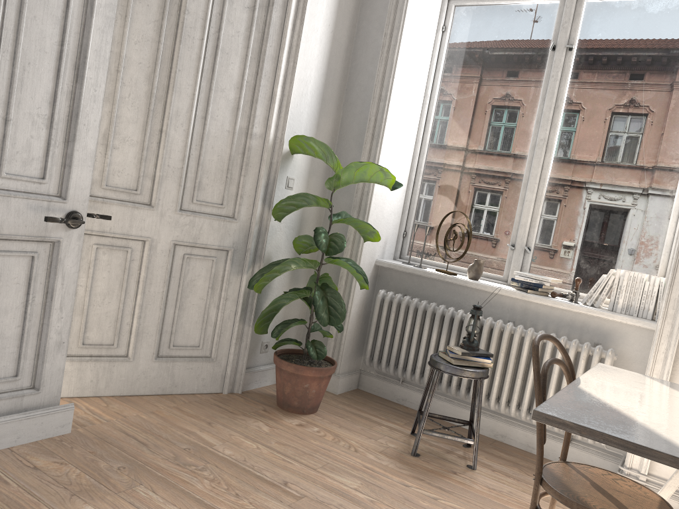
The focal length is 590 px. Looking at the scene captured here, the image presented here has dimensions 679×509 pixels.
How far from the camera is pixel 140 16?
3019mm

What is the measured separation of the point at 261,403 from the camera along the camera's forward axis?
356 centimetres

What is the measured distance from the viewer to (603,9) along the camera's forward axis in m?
3.64

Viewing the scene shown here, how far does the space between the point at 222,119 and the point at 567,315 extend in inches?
91.1

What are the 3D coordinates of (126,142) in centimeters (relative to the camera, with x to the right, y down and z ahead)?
(-112, -62, 309)

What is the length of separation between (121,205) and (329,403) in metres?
1.77

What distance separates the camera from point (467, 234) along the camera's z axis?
408 centimetres

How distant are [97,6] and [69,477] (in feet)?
6.37

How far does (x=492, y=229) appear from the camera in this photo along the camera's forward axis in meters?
3.98

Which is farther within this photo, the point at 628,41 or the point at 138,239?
the point at 628,41

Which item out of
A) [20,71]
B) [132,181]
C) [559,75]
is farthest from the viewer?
[559,75]

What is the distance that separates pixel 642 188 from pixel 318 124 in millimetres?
2027

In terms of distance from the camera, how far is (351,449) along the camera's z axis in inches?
123

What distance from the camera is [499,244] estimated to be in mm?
3949

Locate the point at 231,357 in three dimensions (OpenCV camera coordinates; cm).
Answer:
(-66, 60, 359)

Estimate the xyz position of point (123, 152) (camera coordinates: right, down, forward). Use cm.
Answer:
(-114, -56, 308)

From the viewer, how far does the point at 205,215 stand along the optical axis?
11.1 feet

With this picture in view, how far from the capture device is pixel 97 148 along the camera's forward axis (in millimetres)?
3013

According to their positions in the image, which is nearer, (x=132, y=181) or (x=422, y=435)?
(x=132, y=181)

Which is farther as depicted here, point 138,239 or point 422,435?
point 422,435

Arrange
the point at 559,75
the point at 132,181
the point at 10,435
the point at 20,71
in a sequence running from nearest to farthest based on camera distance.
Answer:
the point at 20,71 < the point at 10,435 < the point at 132,181 < the point at 559,75

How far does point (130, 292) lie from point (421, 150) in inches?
88.3

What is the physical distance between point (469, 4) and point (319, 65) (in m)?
1.22
